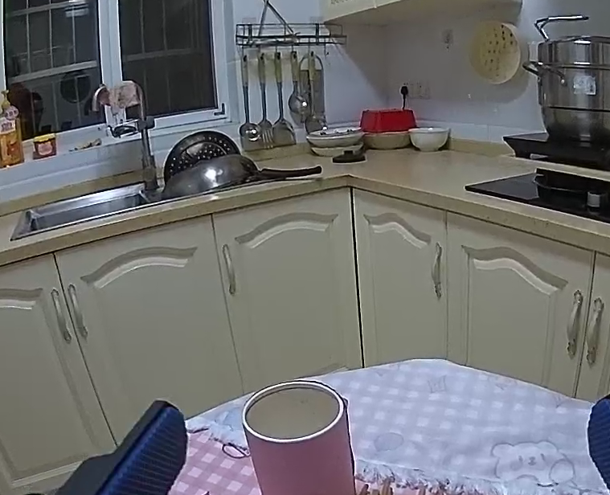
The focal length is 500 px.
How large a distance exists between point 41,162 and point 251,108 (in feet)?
2.709

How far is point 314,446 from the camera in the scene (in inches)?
13.45

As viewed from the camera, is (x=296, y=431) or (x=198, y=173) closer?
(x=296, y=431)

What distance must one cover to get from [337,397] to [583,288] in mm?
663

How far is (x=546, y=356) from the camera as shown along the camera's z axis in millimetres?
936

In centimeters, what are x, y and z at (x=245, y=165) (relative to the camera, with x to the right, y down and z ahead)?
(-18.2, -24.4, 147.7)

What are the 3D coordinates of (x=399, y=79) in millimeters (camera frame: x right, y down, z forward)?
(389, -732, 2038)

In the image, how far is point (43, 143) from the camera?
1.585m

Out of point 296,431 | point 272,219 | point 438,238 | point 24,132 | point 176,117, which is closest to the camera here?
point 296,431

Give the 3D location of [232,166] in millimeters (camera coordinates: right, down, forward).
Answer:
(-219, -239, 1462)

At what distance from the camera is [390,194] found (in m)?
1.308

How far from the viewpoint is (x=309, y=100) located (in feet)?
6.419

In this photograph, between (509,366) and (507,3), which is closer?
(509,366)

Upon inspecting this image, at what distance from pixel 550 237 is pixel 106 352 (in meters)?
1.112

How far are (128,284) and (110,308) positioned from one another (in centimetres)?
8.0

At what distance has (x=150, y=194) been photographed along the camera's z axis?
5.152ft

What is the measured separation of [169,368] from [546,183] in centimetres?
110.9

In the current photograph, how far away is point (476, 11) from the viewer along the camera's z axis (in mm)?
1552

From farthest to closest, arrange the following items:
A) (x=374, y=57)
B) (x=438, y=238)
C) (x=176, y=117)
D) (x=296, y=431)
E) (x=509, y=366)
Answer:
(x=374, y=57), (x=176, y=117), (x=438, y=238), (x=509, y=366), (x=296, y=431)

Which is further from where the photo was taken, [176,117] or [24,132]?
[176,117]

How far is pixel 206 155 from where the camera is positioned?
1577 mm

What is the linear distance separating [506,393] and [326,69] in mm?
1727

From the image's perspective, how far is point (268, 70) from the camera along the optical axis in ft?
6.110
